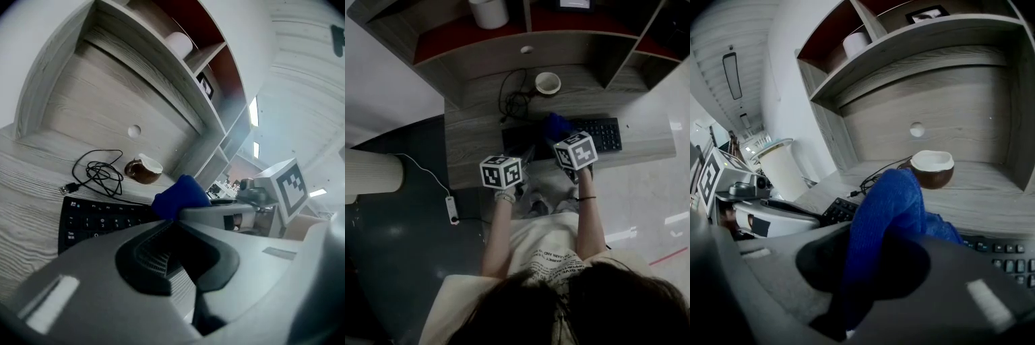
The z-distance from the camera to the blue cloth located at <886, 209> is 7.5 cm.
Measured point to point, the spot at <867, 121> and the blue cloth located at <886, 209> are 39.4 cm apart.
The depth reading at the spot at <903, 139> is 34.4 cm.
